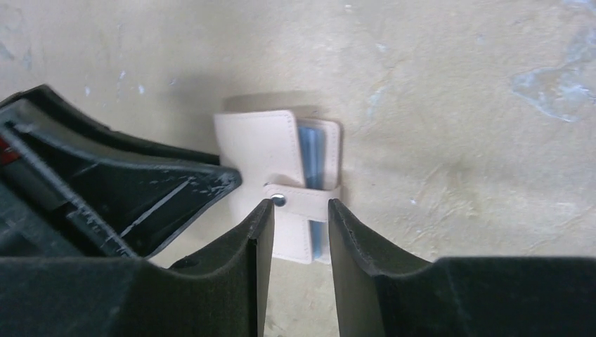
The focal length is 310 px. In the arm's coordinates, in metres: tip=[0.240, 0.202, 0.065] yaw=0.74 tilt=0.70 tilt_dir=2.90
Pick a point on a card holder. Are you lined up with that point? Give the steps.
Card holder: pixel (259, 138)
Going straight down, the gripper lands at: (334, 174)
Gap right in the image ≈ -0.045 m
Gap up in the image ≈ 0.022 m
Image right, in the arm's axes = (cos(yaw), sin(yaw)) = (cos(0.74), sin(0.74)) = (0.738, 0.674)
Image up, in the arm's axes = (-sin(yaw), cos(yaw)) = (-0.674, 0.738)
Move = gap right * image right + gap up * image up = -0.045 * (0.738, 0.674) + 0.022 * (-0.674, 0.738) = (-0.048, -0.014) m
Target = tip + move = (0.240, 0.202) + (-0.048, -0.014) = (0.192, 0.188) m
Length of the move = sqrt((-0.048)^2 + (-0.014)^2) = 0.050 m
Lined up (within 0.02 m)? 0.050 >= 0.02, so no
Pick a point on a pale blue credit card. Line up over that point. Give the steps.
Pale blue credit card: pixel (311, 135)
Going straight down, the gripper lands at: (334, 174)
Gap right in the image ≈ -0.014 m
Gap up in the image ≈ 0.025 m
Image right, in the arm's axes = (cos(yaw), sin(yaw)) = (cos(0.74), sin(0.74)) = (0.738, 0.674)
Image up, in the arm's axes = (-sin(yaw), cos(yaw)) = (-0.674, 0.738)
Move = gap right * image right + gap up * image up = -0.014 * (0.738, 0.674) + 0.025 * (-0.674, 0.738) = (-0.027, 0.009) m
Target = tip + move = (0.240, 0.202) + (-0.027, 0.009) = (0.213, 0.211) m
Length of the move = sqrt((-0.027)^2 + 0.009^2) = 0.028 m
Lined up already (within 0.02 m)? 0.028 >= 0.02, so no
